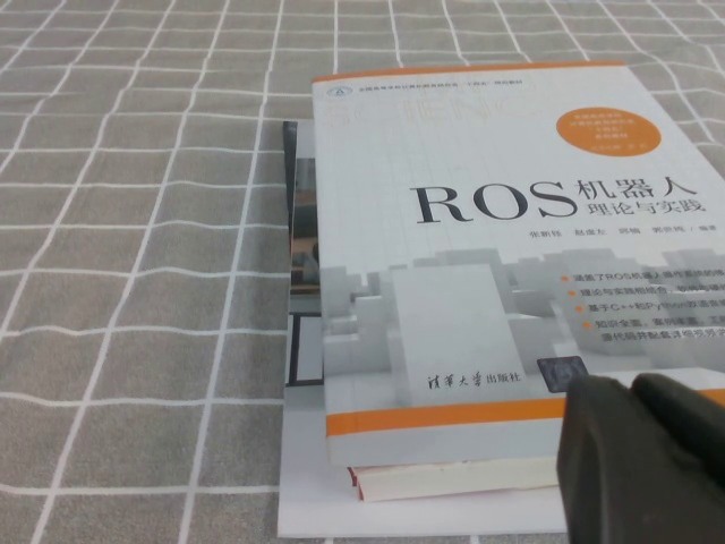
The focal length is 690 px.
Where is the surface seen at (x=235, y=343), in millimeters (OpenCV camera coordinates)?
(-56, 28, 297)

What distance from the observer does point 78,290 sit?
0.325 m

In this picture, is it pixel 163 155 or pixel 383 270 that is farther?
pixel 163 155

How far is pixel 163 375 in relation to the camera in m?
0.285

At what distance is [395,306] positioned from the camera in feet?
0.752

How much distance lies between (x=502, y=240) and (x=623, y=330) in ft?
0.182

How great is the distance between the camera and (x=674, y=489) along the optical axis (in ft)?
0.273

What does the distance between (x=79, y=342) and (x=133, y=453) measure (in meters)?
0.069

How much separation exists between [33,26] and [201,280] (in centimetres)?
36.7

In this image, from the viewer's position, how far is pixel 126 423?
267mm

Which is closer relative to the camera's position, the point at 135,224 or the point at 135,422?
the point at 135,422

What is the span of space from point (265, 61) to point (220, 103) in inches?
2.63

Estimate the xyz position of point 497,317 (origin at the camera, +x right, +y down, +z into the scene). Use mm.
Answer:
(43, 13, 223)

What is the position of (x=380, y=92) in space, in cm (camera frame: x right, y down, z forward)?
(0.7, -9.4, 34.8)

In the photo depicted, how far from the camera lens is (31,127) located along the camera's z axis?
44.0 cm

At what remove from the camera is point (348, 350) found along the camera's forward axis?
216 mm

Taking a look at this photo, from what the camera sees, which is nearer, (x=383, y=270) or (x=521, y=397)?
(x=521, y=397)

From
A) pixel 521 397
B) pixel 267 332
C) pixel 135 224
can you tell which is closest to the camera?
pixel 521 397

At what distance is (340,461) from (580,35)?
0.436m

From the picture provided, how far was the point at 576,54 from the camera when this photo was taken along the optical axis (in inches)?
19.62

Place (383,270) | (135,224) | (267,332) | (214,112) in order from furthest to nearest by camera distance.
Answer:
(214,112)
(135,224)
(267,332)
(383,270)

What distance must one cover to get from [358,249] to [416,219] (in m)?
0.029

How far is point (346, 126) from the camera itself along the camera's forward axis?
0.324 meters
